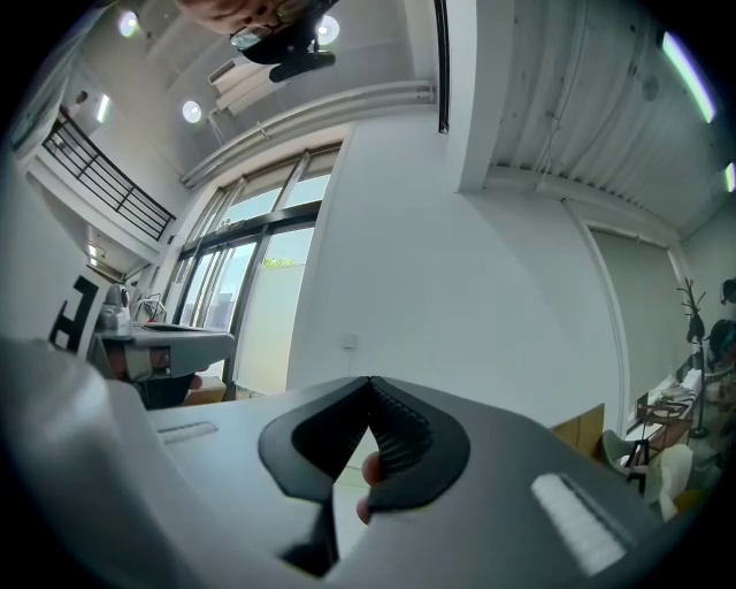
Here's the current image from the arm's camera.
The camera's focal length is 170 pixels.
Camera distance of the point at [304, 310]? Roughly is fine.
The depth at the point at [304, 310] is 107 centimeters.
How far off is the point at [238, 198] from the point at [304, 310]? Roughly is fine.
A straight line from the point at [304, 310] to the point at [238, 198] would be 367 centimeters long.
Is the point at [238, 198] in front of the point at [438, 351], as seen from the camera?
No
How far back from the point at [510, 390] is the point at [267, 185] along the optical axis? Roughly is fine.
The point at [267, 185] sits deeper in the scene than the point at [510, 390], by 211 centimeters.
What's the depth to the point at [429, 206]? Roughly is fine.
The z-distance from the camera to the point at [429, 206] is 117 centimeters.
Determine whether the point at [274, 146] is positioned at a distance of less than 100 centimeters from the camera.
No
